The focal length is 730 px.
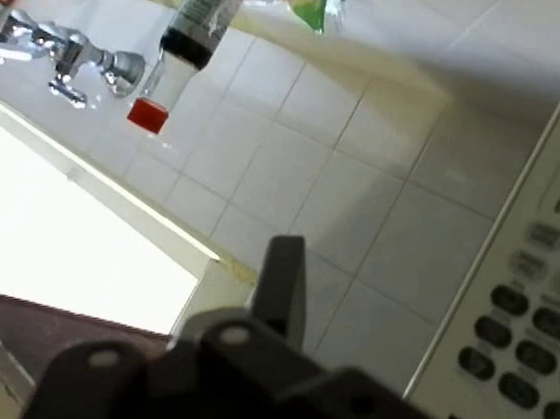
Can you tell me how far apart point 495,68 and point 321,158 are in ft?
0.971

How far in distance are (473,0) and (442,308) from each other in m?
0.308

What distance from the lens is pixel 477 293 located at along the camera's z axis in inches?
9.90

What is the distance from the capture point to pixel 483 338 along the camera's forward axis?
0.242 meters

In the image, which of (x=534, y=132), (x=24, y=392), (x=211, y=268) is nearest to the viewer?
(x=24, y=392)

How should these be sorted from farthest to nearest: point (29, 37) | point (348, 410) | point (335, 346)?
point (29, 37)
point (335, 346)
point (348, 410)

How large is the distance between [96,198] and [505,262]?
37.28 inches

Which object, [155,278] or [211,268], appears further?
[155,278]

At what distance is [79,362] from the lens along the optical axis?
0.110 m

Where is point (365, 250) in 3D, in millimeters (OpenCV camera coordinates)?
(85, 41, 719)

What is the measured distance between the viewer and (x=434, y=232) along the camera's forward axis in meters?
0.673

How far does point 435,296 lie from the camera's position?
652 millimetres

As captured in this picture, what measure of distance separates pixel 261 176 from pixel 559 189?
623 millimetres

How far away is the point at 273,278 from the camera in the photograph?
138 millimetres

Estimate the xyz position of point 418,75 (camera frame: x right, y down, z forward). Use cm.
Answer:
(13.2, -12.8, 68.2)

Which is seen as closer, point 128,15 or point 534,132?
point 534,132

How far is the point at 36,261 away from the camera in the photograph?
3.938ft

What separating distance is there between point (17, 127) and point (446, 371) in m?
1.233

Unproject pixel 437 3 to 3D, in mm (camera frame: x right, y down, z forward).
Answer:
(102, -135, 463)

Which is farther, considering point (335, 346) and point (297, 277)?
point (335, 346)

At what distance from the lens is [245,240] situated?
2.744ft

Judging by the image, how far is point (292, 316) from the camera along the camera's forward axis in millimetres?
133

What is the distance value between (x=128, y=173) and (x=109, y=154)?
6.3 centimetres
